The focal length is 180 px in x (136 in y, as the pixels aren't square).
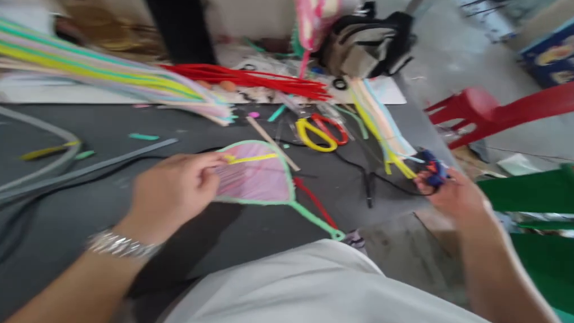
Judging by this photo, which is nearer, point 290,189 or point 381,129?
point 290,189

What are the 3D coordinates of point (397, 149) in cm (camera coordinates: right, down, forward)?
(24.0, -3.4, 36.0)

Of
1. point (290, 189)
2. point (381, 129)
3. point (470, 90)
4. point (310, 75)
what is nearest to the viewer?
point (290, 189)

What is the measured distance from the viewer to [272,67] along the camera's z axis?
1.390 feet

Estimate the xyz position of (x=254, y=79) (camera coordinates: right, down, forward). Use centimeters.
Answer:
(-6.3, -21.8, 38.3)

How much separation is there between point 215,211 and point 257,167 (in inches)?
4.09

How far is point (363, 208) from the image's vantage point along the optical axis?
34.0cm

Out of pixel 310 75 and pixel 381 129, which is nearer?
pixel 381 129

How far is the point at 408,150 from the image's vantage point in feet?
1.189

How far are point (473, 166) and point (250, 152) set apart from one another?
70.59 inches

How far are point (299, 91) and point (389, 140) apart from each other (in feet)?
0.801

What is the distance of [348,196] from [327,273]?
163mm

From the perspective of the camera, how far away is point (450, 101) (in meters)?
1.094

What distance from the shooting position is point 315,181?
33.8 cm

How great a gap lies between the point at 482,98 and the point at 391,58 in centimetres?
136.6

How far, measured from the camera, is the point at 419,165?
1.221ft

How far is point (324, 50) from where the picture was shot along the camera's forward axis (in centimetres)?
42.5

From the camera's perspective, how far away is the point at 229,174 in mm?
320

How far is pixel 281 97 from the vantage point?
395 mm

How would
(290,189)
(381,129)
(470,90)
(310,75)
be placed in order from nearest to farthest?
(290,189) < (381,129) < (310,75) < (470,90)

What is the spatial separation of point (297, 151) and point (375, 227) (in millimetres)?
956

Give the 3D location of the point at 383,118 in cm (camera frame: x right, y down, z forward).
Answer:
(21.6, -12.8, 37.6)
